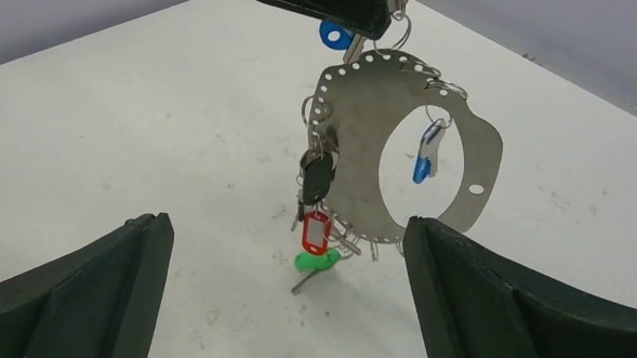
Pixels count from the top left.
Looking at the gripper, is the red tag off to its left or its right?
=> Right
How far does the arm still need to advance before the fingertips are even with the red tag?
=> 78 millimetres
